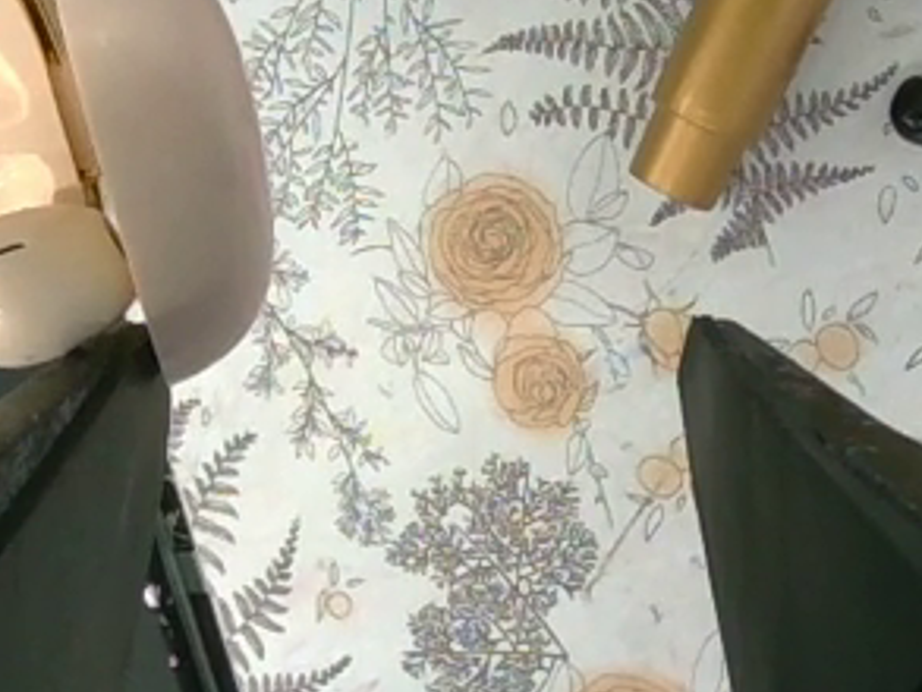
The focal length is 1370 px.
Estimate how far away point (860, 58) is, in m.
0.369
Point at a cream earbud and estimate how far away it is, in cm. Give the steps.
Pixel: (33, 262)
Edges: (11, 212), (59, 355)
Size in the image = √((59 − 11)² + (355 − 212)²) = 151 px
Actual size ≈ 1.4 cm
Depth = focal length × actual size / size in the image = 1370 × 1.4 / 151 = 12.7 cm
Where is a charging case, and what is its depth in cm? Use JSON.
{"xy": [23, 61], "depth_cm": 12.7}
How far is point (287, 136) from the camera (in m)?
0.399
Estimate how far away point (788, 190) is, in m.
0.374
